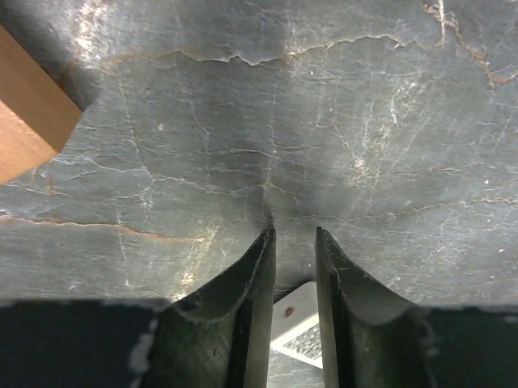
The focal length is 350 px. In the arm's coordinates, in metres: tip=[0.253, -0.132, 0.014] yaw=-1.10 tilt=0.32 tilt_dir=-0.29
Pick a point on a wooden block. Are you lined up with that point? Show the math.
Wooden block: pixel (1, 121)
Where the gripper would land: (292, 231)
Offset right in the image ≈ -0.071 m
Offset up in the image ≈ 0.071 m
Image right, in the arm's axes = (cos(yaw), sin(yaw)) = (cos(-1.10), sin(-1.10)) = (0.454, -0.891)
Image up, in the arm's axes = (-sin(yaw), cos(yaw)) = (0.891, 0.454)
Move = offset right × image right + offset up × image up = -0.071 × (0.454, -0.891) + 0.071 × (0.891, 0.454) = (0.031, 0.095) m
Target = tip + move = (0.253, -0.132) + (0.031, 0.095) = (0.284, -0.037) m
Length of the move = √(0.031² + 0.095²) = 0.100 m
Lined up (within 0.02 m)? 0.100 ≥ 0.02, so no
